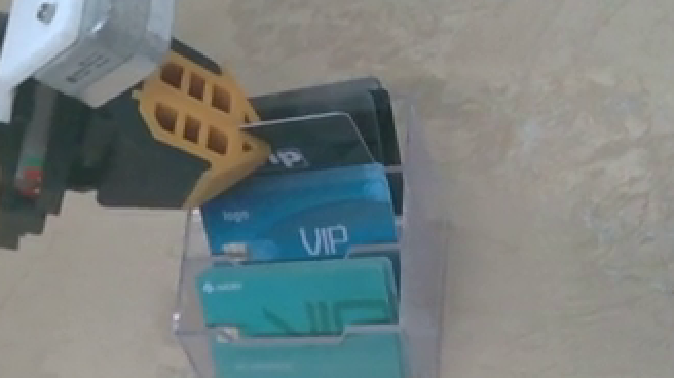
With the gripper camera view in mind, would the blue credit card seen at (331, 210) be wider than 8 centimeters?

no

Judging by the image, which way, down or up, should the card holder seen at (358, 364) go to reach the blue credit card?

up

